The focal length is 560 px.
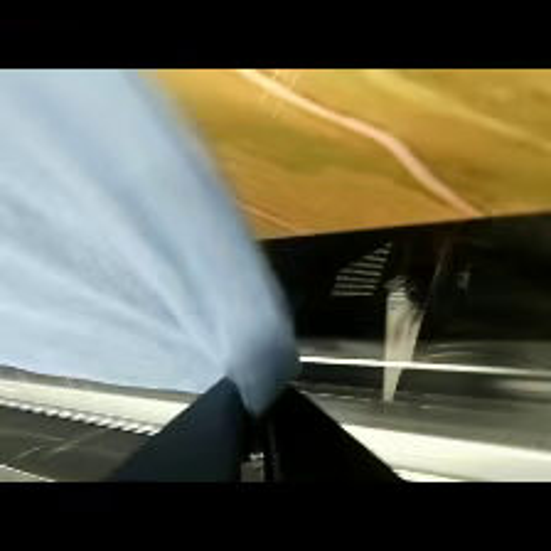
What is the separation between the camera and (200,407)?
14.9 cm

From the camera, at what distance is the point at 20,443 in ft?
1.171

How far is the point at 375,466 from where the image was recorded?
0.127 m

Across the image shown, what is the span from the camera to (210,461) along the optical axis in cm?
12.7

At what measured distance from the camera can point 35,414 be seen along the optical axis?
14.02 inches

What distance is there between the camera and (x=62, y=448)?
33.1cm

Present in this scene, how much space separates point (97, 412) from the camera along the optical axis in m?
0.307

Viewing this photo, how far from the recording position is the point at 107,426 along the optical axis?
31.7 cm
